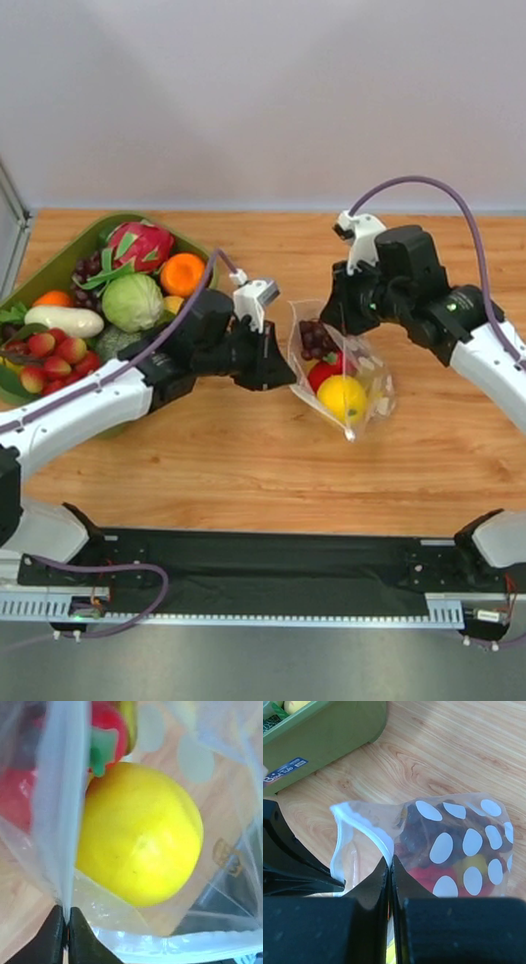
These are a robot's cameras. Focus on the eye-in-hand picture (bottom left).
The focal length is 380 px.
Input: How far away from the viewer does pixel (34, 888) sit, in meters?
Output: 0.310 m.
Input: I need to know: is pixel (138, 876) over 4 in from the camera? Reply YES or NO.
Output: YES.
